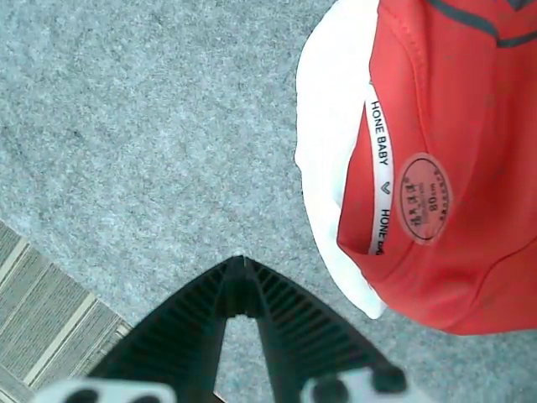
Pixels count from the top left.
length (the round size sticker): 36 millimeters
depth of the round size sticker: 152 millimeters
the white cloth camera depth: 178 millimeters
